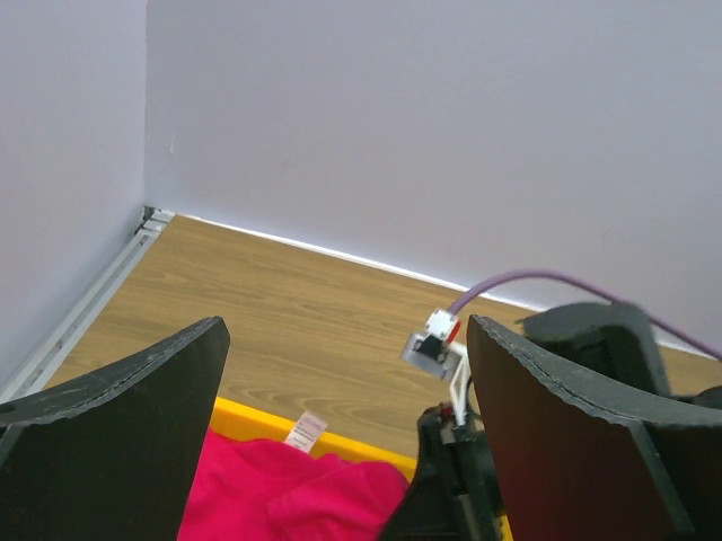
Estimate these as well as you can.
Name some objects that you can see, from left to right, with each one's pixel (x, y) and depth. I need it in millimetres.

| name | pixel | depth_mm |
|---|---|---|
| yellow bin | [230, 419] | 391 |
| pink cloth | [258, 489] | 371 |

